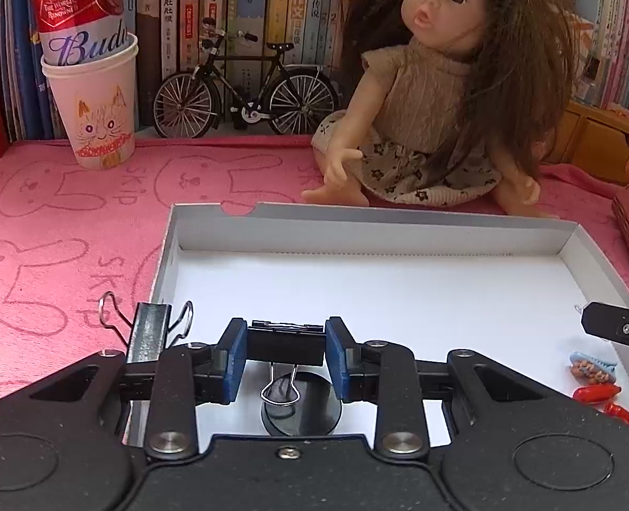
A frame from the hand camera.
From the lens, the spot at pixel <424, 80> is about 26.7 cm away.
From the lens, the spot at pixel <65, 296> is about 19.2 cm away.
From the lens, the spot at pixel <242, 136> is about 33.7 cm away.
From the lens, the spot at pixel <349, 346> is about 11.6 cm away.
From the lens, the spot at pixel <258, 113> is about 33.7 cm away.
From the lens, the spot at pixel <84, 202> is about 25.3 cm away.
